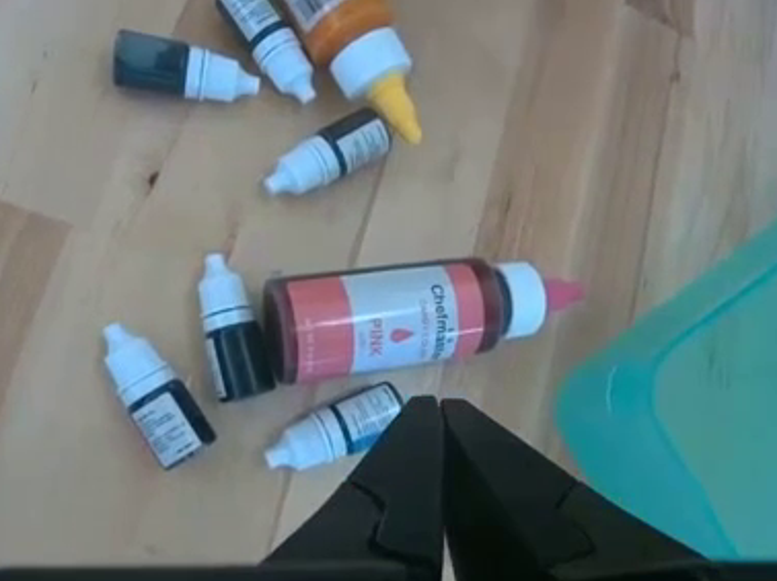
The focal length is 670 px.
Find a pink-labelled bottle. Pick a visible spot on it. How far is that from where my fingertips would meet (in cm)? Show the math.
Where the fingertips would meet: at (438, 422), depth ≈ 10.9 cm
Pink-labelled bottle: at (387, 317), depth ≈ 21.4 cm
Forward = object depth − fingertip depth = 21.4 − 10.9 = 10.5 cm
Right of the fingertips ≈ -0.6 cm
Down from the fingertips ≈ -1.6 cm
Distance = √(forward² + right² + down²) = √(10.5² + (-0.6)² + (-1.6)²) = 10.6 cm
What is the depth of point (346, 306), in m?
0.210
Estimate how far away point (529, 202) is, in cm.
27.8
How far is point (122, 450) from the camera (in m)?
0.215
